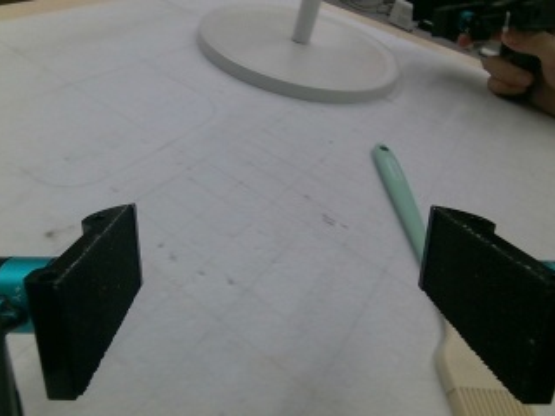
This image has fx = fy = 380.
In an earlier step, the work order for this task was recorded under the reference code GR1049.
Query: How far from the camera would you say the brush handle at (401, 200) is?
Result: 9.5 in
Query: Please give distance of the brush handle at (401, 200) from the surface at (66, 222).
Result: 7.5 in
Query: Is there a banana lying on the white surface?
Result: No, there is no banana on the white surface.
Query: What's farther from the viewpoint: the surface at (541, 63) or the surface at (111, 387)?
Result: the surface at (541, 63)
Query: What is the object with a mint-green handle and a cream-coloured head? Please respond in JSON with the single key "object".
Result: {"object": "brush"}
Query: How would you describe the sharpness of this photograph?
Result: The photograph is somewhat soft and grainy, lacking fine detail.
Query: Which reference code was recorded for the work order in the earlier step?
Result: GR1049
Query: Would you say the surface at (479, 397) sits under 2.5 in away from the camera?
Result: no
